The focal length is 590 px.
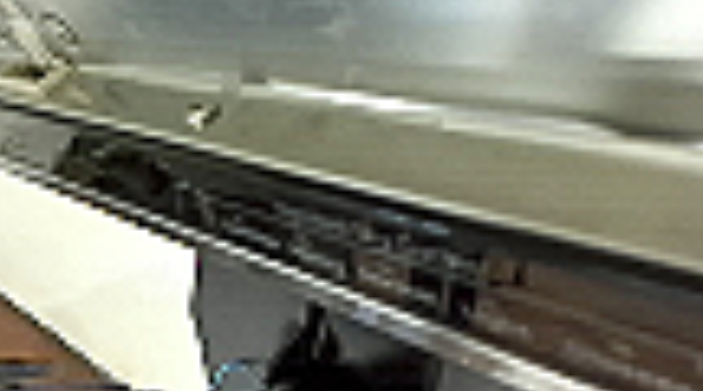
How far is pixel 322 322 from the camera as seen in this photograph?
0.71m

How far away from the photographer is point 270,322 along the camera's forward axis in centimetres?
75.2

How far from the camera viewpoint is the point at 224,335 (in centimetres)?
81.9

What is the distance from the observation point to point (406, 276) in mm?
178

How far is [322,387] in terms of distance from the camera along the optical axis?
2.211 feet

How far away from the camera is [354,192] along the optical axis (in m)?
0.17

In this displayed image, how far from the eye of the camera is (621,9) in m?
0.11

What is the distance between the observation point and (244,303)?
788 mm

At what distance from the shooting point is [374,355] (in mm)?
670
